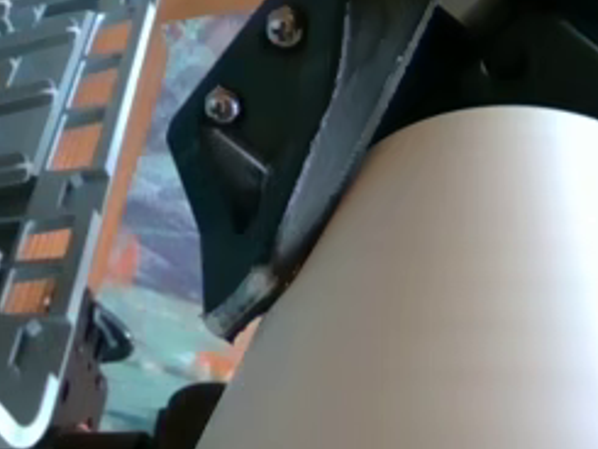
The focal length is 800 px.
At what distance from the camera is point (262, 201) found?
0.131 m

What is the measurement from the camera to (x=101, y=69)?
45.0 cm

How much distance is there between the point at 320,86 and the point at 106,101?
34.8cm

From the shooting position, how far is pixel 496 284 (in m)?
0.088

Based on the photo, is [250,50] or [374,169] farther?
[250,50]

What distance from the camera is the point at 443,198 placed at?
10.4 centimetres

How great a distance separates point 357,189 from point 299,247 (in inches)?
0.47

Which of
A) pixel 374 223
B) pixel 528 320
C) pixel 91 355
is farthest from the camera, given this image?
pixel 91 355

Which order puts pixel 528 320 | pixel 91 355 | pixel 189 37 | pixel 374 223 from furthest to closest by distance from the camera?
pixel 189 37 → pixel 91 355 → pixel 374 223 → pixel 528 320

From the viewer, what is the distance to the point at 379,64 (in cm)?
12.8

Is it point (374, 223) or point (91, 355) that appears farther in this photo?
point (91, 355)

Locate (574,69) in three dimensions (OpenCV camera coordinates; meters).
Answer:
(0.047, -0.027, 0.150)

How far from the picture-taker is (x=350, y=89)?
0.413 ft

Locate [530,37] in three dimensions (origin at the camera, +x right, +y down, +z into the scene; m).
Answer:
(0.040, -0.033, 0.150)

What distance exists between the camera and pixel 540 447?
0.070m

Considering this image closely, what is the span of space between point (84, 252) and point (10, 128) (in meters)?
0.097

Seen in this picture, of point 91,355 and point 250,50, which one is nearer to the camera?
point 250,50

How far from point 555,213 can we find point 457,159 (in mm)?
17

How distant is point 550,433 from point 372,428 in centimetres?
1.4

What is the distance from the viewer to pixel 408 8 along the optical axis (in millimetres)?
133

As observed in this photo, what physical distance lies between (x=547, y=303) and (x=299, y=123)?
5.8cm

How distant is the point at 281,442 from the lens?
0.078m

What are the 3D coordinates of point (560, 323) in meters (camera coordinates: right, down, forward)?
(0.024, 0.009, 0.083)
